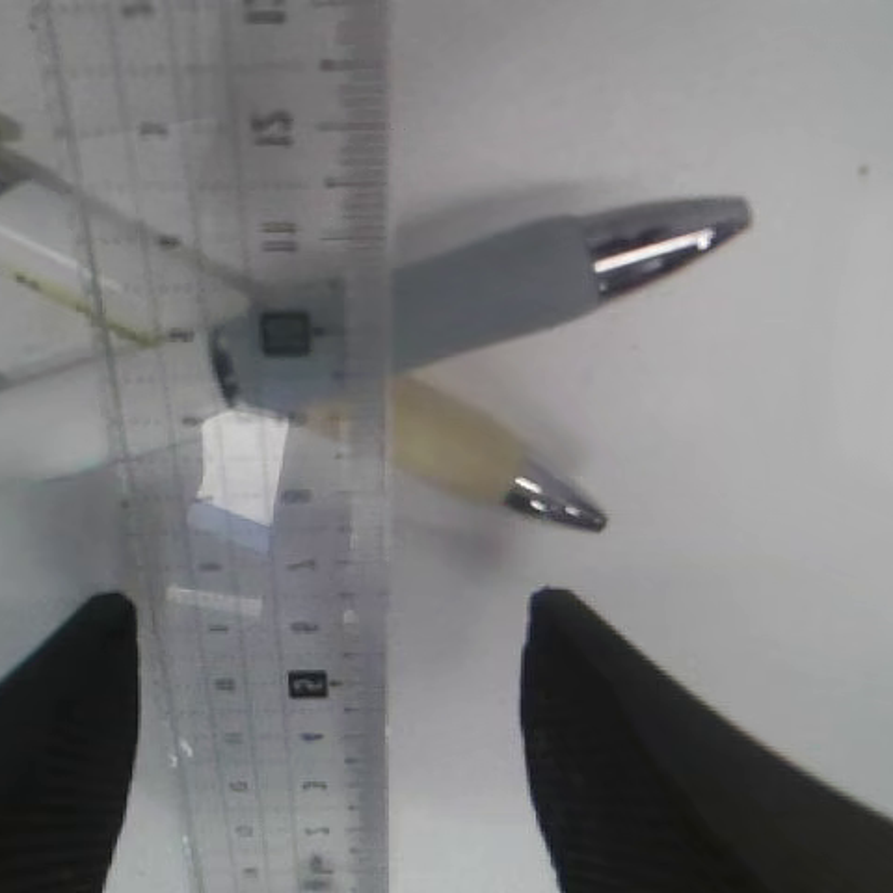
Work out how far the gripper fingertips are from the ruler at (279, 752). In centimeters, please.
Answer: roughly 1.9 cm
